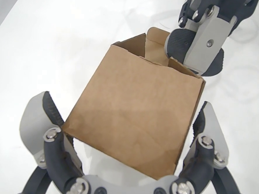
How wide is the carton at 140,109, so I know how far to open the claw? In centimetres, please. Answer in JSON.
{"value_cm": 8.1}
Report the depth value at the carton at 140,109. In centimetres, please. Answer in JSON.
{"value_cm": 9.8}
